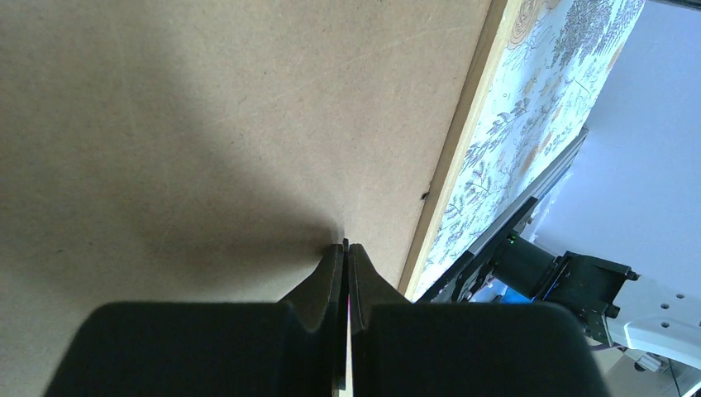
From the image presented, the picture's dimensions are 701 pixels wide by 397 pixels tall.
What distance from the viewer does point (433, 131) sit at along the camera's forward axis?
6.66 inches

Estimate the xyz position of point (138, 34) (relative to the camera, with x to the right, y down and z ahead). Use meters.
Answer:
(-0.040, -0.031, 0.065)

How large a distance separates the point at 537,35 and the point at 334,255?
205 millimetres

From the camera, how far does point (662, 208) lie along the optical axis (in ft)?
1.947

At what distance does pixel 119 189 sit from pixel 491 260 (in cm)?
43.6

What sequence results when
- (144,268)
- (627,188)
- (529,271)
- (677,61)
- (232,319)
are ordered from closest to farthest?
1. (232,319)
2. (144,268)
3. (529,271)
4. (677,61)
5. (627,188)

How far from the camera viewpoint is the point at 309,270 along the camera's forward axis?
0.495 feet

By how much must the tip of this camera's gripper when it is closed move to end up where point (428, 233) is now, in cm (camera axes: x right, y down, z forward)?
(4.9, 0.1, 7.0)

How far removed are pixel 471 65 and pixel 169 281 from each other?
153 millimetres

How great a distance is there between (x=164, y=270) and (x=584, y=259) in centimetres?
44.4

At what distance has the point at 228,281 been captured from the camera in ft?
0.383

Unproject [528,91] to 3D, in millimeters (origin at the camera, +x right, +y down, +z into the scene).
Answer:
(132, -83, 265)

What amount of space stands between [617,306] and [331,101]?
39.2 centimetres

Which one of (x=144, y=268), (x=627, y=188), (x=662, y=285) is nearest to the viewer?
(x=144, y=268)

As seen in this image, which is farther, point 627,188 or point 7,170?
point 627,188

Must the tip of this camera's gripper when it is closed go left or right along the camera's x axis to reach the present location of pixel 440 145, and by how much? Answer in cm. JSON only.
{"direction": "right", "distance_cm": 4.7}

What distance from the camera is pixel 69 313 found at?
82mm

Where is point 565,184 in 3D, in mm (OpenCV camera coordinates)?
(414, -36, 687)

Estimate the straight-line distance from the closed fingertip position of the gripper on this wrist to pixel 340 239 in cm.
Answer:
0.8

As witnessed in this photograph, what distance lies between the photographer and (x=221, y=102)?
0.083m

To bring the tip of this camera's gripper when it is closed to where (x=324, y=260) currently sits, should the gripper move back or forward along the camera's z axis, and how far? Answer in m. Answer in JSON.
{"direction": "back", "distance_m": 0.031}

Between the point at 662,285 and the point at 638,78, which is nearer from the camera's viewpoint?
the point at 662,285

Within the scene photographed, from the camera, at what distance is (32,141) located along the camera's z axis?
0.200 ft

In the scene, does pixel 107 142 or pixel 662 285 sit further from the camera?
pixel 662 285

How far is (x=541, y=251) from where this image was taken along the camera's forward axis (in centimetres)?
43.8

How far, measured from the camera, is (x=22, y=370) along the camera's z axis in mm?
82

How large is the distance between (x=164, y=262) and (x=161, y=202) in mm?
19
